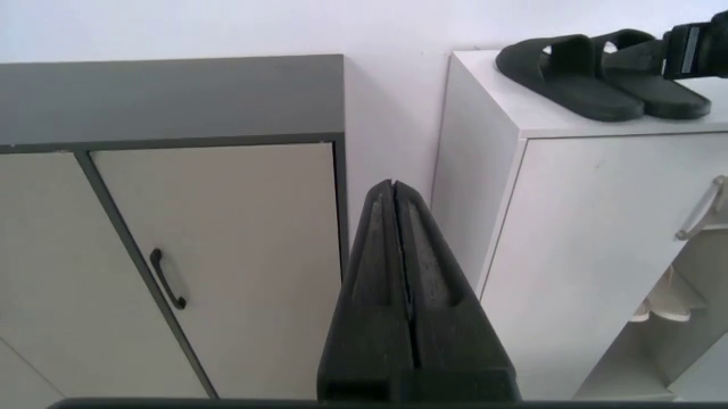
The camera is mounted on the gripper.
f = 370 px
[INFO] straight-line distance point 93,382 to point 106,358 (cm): 9
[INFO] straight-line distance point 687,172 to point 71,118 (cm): 70
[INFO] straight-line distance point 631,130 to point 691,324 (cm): 55
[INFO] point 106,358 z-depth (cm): 60
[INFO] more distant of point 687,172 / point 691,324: point 691,324
